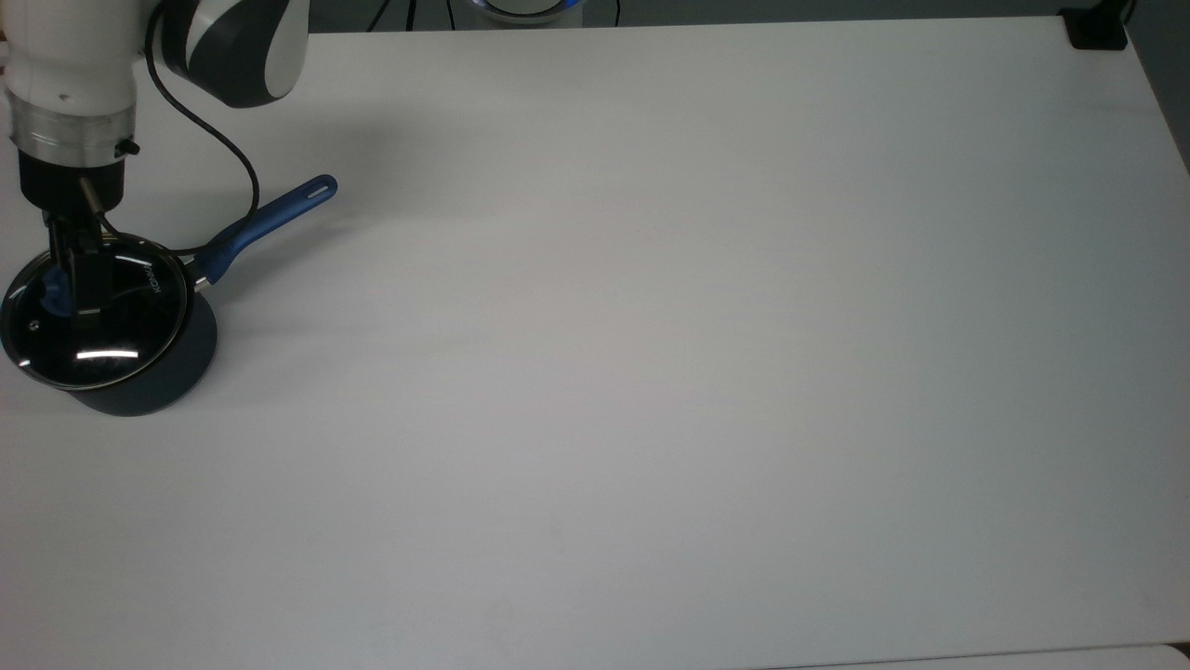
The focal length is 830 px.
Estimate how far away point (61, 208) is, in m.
0.67
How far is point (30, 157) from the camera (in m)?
0.65
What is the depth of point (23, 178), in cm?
65.6
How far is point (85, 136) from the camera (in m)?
0.62
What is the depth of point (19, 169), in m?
0.66
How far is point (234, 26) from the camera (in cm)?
62.8
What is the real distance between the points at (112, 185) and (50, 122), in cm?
8.0
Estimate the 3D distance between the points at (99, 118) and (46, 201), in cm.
9.5
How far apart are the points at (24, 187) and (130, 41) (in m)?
0.16
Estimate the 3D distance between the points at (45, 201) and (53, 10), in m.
0.17
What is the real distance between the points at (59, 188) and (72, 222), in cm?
3.3
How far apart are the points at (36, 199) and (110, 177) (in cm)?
5.7
